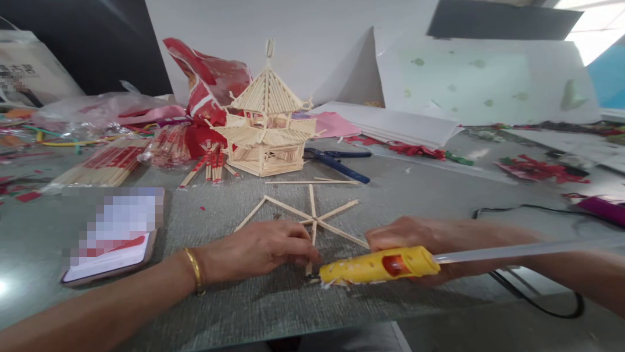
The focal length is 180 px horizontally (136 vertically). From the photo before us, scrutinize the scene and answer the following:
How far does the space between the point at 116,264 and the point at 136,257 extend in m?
0.02

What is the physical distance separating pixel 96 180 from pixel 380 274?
44.5cm

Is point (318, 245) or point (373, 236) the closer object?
point (373, 236)

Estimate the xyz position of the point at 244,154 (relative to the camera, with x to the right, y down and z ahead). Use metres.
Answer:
(-0.164, -0.068, 0.415)

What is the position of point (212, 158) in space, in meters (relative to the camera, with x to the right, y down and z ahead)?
(-0.233, -0.054, 0.392)

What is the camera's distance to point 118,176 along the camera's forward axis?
11.26 inches

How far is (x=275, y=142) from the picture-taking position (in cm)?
30.4

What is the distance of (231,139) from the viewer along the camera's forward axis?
311 millimetres

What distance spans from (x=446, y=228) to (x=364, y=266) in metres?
0.09

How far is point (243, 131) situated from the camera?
0.33 meters

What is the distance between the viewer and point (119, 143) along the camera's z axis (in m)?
0.35

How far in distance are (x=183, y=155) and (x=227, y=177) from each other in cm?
13.1

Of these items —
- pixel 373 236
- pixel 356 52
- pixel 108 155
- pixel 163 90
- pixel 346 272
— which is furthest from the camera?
pixel 356 52

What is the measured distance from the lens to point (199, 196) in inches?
11.77

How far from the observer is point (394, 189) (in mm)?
408

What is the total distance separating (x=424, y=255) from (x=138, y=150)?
0.53 metres

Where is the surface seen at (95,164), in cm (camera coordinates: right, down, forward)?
(-41.9, -2.7, 28.8)

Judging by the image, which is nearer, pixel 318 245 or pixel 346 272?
pixel 346 272

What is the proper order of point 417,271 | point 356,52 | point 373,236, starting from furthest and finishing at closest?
point 356,52
point 373,236
point 417,271

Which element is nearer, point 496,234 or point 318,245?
point 496,234

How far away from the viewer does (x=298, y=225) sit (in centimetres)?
22.9

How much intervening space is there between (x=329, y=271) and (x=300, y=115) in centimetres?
74.4

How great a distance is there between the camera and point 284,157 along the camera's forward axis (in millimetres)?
429
